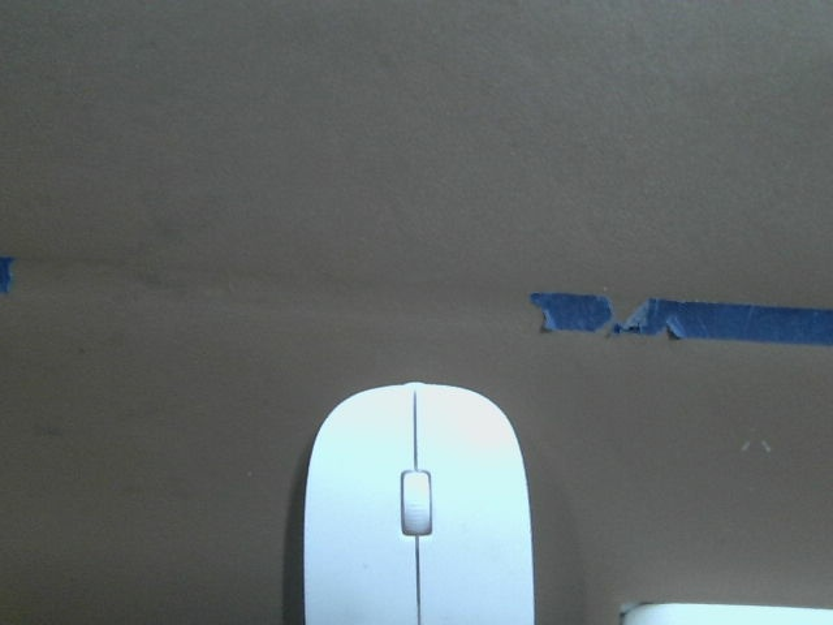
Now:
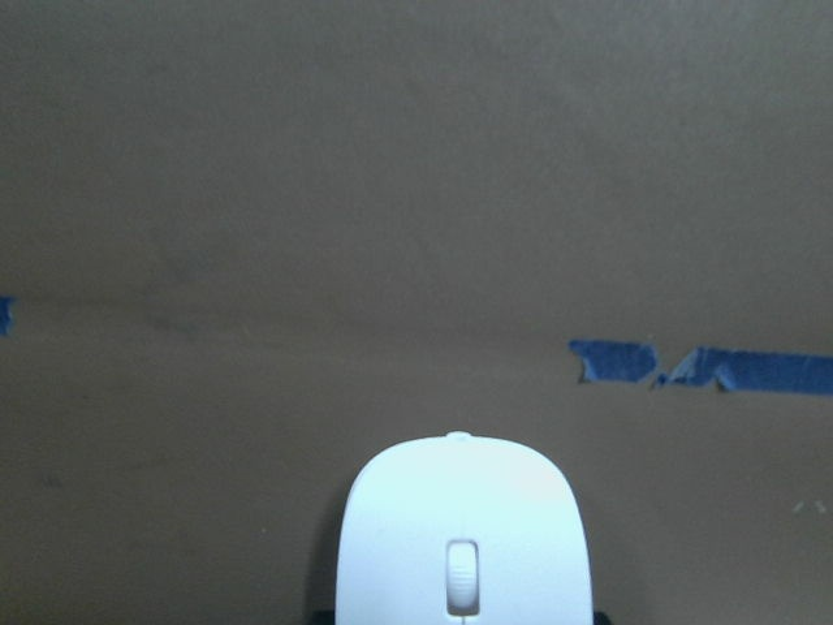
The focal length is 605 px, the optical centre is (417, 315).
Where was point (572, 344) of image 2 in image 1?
[533, 296]
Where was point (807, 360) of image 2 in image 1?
[750, 310]
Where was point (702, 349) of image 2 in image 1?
[653, 300]
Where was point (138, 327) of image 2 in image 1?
[131, 285]
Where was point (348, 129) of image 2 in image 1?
[325, 99]
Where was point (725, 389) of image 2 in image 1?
[675, 338]
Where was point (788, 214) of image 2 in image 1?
[729, 175]
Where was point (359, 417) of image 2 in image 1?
[337, 367]
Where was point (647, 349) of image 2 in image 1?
[603, 301]
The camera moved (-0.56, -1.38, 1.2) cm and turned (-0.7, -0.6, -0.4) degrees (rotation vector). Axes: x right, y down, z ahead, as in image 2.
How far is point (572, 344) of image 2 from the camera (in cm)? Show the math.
In image 1: (533, 296)
Lens distortion: small
With the camera's turn undone = (533, 296) rotated by (0.7, 0.6, 0.4) degrees = (540, 289)
Disparity in y = 289 - 344 = -55 px
Pixels from centre = 289 - 315 = -26 px
Depth = (focal length * move down - pixels from centre * move ahead) / disparity = (605 * (-1.38) - (-26) * 1.2) / (-55) = (-834.9 - (-31.2)) / (-55) = -803.7 / (-55) = 14.6 cm
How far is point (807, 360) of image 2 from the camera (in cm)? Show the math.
In image 1: (750, 310)
Lens distortion: small
With the camera's turn undone = (750, 310) rotated by (0.7, 0.6, 0.4) degrees = (758, 305)
Disparity in y = 305 - 360 = -55 px
Pixels from centre = 305 - 315 = -10 px
Depth = (focal length * move down - pixels from centre * move ahead) / disparity = (605 * (-1.38) - (-10) * 1.2) / (-55) = (-834.9 - (-12)) / (-55) = -822.9 / (-55) = 15.0 cm
